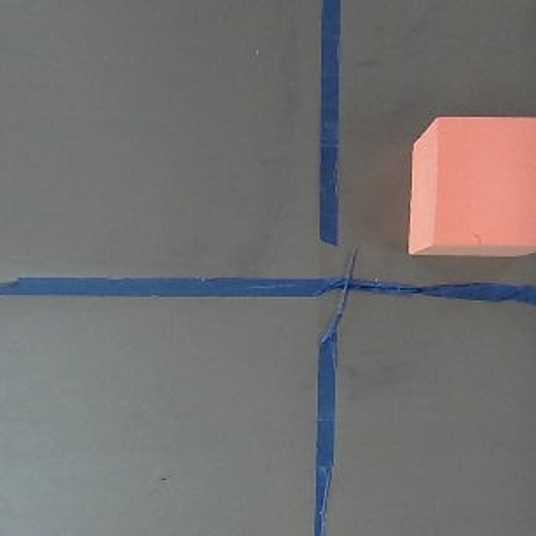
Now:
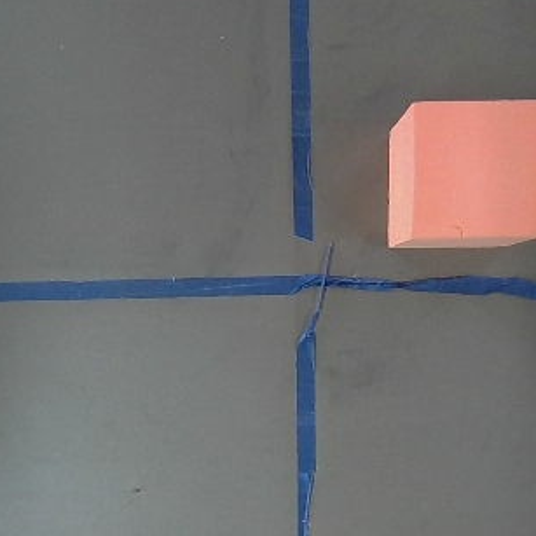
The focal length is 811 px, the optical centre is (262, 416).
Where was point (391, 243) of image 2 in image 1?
[412, 250]
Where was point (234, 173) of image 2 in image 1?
[265, 180]
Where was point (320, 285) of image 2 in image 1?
[343, 288]
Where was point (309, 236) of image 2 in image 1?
[334, 241]
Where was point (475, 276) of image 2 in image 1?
[491, 284]
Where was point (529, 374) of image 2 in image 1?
out of view
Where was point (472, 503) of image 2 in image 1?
[482, 501]
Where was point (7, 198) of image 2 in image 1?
[50, 198]
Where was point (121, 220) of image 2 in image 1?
[156, 222]
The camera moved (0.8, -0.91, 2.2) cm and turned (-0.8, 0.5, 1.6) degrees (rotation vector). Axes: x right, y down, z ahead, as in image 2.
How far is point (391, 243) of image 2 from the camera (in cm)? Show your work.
Same point in image 1: (412, 250)
Lens distortion: small
Without the rotation = (412, 250) rotated by (0.8, -0.5, -1.6) degrees = (400, 234)
Shift in x = 400 - 391 = 9 px, too small to triangulate
Depth by eye ≈ 41.9 cm
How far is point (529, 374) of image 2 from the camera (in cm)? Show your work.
Same point in image 1: out of view, so can't triangulate
Depth by eye ≈ 43.8 cm
